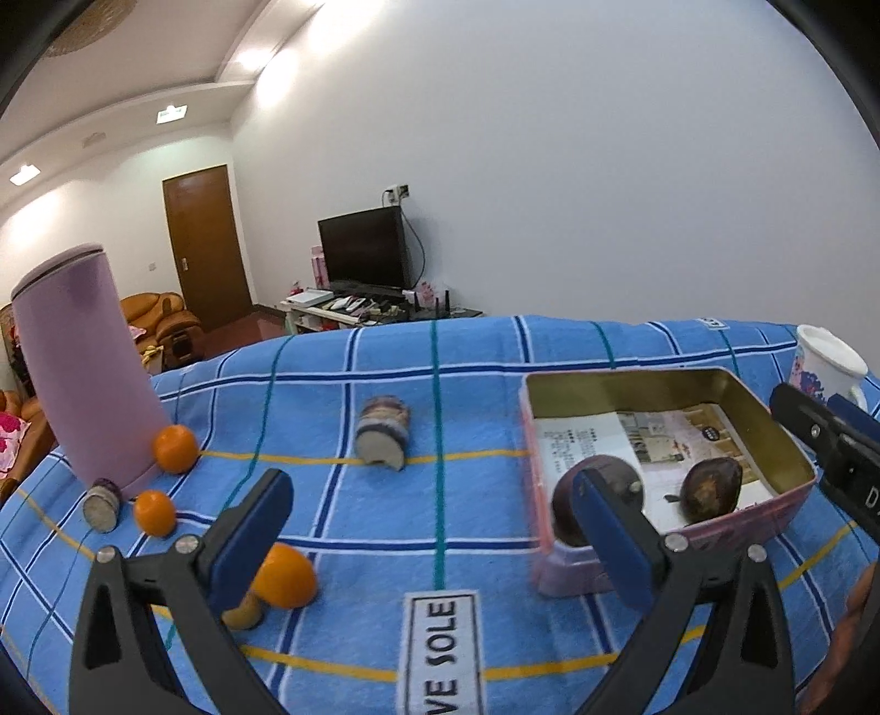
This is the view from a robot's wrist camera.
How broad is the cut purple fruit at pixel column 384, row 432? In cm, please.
3.8 centimeters
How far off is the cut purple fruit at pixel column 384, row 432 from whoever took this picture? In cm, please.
22.8 centimeters
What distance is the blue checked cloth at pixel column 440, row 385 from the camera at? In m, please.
0.280 meters
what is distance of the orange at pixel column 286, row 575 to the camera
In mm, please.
132 millimeters
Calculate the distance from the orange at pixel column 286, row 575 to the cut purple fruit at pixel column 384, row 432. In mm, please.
118 millimeters
